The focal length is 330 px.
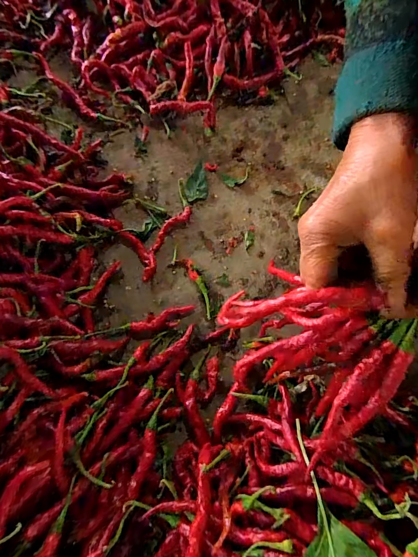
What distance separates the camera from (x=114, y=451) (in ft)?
1.124

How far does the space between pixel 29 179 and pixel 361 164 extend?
375mm

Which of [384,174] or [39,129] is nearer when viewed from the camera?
[384,174]

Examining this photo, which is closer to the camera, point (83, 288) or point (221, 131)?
point (83, 288)

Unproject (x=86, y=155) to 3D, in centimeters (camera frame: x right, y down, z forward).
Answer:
(-16.7, -16.8, 44.6)

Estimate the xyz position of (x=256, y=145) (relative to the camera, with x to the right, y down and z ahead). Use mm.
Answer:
(66, -183, 450)

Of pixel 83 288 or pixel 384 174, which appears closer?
pixel 384 174

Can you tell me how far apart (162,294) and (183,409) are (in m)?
0.138

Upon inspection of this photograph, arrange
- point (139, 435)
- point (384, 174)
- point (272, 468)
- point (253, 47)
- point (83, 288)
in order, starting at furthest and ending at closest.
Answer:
point (253, 47)
point (83, 288)
point (139, 435)
point (272, 468)
point (384, 174)

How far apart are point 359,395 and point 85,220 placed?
1.191 feet

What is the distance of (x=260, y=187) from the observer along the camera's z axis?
17.23 inches

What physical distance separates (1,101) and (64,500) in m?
0.479

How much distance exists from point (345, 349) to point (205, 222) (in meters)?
0.233

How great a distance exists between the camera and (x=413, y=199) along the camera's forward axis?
0.658ft

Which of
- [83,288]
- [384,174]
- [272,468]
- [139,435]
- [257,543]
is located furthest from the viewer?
[83,288]

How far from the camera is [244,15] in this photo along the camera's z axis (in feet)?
1.444

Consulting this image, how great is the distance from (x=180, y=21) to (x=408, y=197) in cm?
41.8

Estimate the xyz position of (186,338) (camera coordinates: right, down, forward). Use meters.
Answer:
(-0.026, 0.071, 0.392)

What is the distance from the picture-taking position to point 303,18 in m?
0.462

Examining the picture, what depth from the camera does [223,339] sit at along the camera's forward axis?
15.80 inches

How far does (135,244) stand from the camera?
0.423 meters

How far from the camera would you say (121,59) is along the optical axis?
1.503 ft

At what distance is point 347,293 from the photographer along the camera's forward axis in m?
0.224
